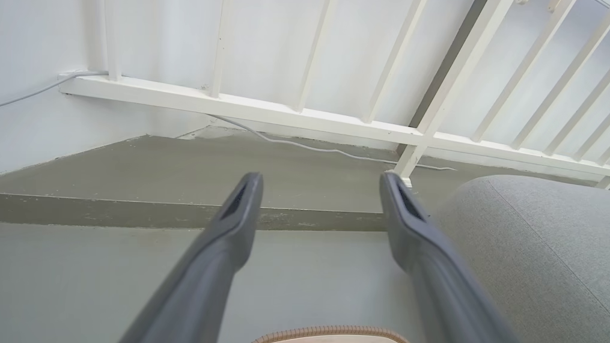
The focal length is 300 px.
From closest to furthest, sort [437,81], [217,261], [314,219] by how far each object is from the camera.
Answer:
[217,261] → [314,219] → [437,81]

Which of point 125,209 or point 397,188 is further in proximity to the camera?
point 125,209

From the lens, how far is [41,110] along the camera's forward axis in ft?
1.80

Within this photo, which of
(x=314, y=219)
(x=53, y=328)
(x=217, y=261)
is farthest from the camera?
(x=314, y=219)

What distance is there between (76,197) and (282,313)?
0.46 m

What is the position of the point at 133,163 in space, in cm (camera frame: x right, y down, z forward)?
(-40.1, -1.8, 68.6)

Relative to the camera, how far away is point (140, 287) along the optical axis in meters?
0.54

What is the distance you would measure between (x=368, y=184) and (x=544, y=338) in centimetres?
55.5

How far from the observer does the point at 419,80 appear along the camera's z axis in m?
1.06

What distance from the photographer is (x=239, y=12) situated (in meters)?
0.78

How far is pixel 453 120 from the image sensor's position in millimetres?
1091

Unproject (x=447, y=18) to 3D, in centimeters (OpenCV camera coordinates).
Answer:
(46.4, -49.9, 92.8)

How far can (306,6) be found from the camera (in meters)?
0.82

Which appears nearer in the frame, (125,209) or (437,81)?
(125,209)

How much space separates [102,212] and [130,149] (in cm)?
19.1

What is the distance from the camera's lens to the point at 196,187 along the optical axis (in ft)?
2.24

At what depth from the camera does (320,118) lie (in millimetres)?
730

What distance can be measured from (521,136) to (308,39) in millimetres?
801

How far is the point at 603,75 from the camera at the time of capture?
0.97m

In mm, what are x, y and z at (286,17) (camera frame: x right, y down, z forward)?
(-51, -438, 821)

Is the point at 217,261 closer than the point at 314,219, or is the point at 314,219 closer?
the point at 217,261

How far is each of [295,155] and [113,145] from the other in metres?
0.48

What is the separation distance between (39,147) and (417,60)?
42.22 inches
